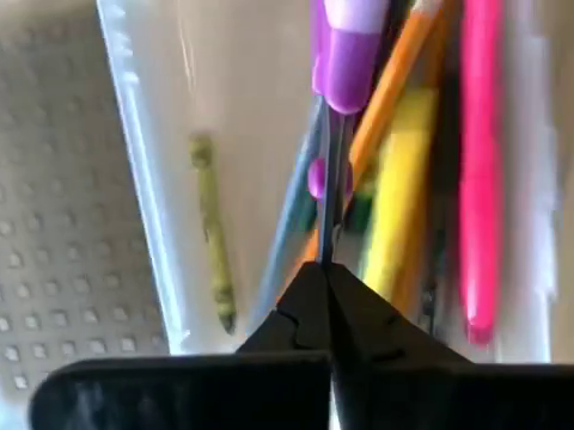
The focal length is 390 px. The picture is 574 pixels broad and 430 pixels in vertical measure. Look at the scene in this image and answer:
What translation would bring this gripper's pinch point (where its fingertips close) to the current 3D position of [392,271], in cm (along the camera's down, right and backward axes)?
(0.0, 2.4, -2.7)

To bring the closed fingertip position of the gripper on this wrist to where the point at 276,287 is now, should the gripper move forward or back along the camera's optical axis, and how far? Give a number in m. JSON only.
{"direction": "forward", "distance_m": 0.055}

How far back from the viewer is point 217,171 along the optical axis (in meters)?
0.167

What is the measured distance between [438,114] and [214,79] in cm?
8.9

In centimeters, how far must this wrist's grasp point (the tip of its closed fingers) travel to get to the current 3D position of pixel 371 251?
3.5

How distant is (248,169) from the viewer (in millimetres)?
163

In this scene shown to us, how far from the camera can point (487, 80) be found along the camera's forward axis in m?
0.128

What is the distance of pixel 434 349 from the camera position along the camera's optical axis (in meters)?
0.061

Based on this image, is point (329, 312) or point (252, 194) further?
point (252, 194)

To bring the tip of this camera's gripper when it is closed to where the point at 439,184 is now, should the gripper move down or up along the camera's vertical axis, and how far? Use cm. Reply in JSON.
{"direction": "up", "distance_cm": 3.1}

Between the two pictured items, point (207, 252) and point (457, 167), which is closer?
point (457, 167)

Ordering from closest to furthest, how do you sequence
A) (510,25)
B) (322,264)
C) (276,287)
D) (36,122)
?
(322,264) < (510,25) < (276,287) < (36,122)

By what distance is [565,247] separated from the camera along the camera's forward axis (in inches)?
5.28

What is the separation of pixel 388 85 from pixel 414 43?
1.6cm

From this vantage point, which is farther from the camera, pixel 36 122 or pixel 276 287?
pixel 36 122

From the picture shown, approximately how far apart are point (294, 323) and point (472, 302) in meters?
0.094

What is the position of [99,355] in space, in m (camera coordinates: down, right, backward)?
(0.077, -0.102, -0.213)

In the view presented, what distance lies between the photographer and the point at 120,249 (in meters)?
0.192

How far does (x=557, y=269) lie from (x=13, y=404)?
0.305m

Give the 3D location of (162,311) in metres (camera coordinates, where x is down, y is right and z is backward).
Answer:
(0.047, -0.061, -0.192)

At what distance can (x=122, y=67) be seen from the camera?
0.556 ft

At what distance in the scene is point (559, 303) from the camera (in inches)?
5.45

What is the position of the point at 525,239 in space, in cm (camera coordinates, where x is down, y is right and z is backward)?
(0.9, 8.7, -13.7)

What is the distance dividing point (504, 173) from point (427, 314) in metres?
0.061

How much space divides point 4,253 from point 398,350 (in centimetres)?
23.4

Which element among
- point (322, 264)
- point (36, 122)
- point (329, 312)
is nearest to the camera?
point (329, 312)

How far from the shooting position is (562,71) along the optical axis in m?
0.123
